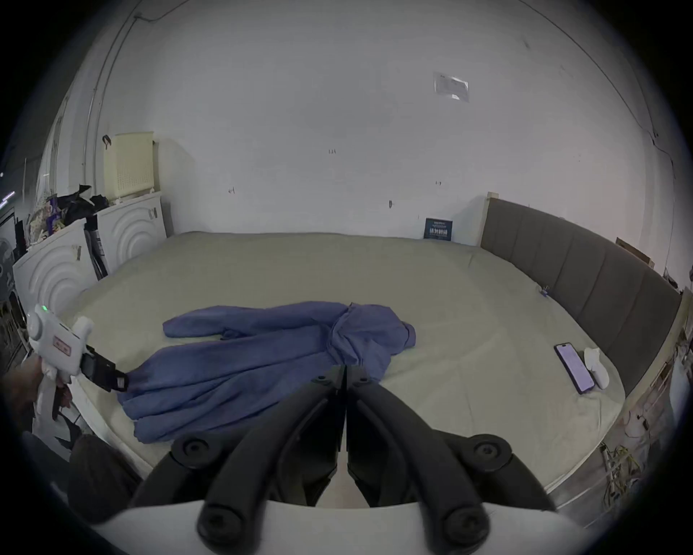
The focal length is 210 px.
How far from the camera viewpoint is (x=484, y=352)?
0.352 metres

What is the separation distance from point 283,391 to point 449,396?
0.270m

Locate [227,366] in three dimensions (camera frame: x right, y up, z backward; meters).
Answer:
(-0.197, -0.147, -0.284)

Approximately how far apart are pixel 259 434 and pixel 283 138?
1.258m

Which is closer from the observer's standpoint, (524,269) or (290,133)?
(524,269)

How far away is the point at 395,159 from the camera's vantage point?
972 mm

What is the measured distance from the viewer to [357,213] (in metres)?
1.121

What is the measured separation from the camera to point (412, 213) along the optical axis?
3.613 ft

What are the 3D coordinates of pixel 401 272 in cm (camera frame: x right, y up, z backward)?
(18.6, 1.7, -68.4)

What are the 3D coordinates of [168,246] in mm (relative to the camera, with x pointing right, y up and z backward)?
(-1029, 182, -888)

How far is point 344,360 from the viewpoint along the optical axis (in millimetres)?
328

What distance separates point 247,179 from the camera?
3.453 feet

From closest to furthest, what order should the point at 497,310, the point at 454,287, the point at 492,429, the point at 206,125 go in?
the point at 492,429
the point at 497,310
the point at 454,287
the point at 206,125

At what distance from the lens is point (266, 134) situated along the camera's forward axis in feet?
3.046

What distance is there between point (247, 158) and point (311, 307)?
43.55 inches

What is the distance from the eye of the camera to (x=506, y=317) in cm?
44.0

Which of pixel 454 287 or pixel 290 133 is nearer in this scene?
pixel 454 287

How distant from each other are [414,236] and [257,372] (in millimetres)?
1104

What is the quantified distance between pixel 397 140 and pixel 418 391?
112.9 centimetres

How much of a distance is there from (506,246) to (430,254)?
401 millimetres

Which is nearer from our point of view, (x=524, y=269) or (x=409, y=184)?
(x=524, y=269)

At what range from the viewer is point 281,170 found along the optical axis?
40.42 inches

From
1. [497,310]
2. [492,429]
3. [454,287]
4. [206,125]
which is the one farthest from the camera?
[206,125]
